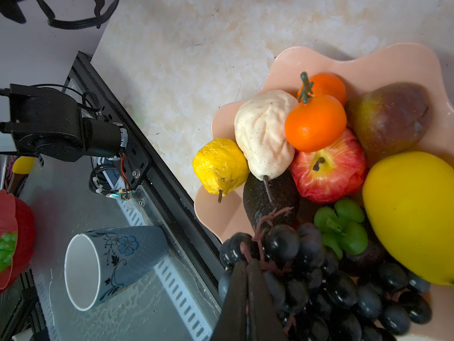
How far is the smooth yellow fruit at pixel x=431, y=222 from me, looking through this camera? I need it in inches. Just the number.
4
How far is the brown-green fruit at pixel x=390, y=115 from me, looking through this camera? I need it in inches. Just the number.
5
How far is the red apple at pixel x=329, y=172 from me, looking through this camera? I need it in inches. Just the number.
6
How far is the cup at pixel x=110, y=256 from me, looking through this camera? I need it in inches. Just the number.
9
